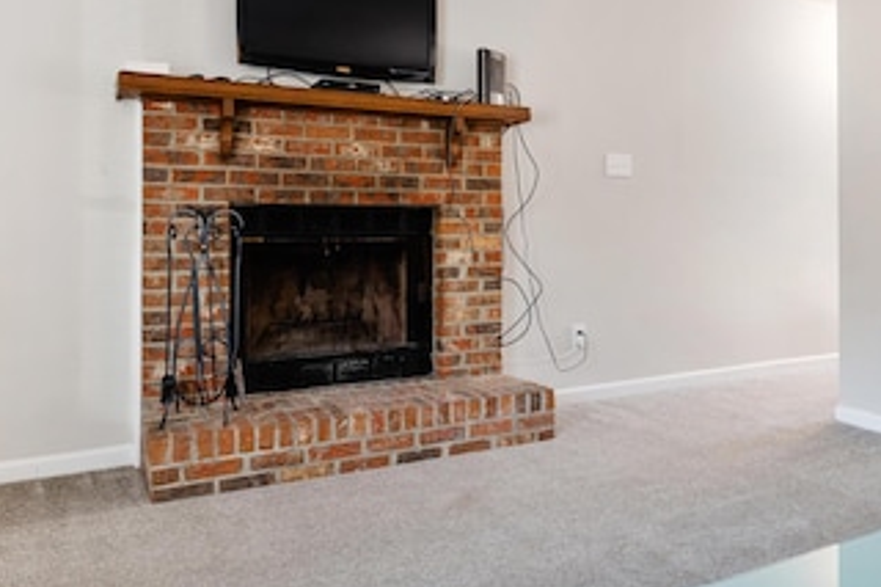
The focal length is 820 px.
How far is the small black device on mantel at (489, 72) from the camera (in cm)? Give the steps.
Endpoints: (491, 48), (490, 104)
Real size ≈ 25.2 cm
Size in the image = √((491 - 490)² + (104 - 48)²) = 56 px
Depth = focal length · real size / size in the image = 820 · 25.2 / 56 = 369.0 cm
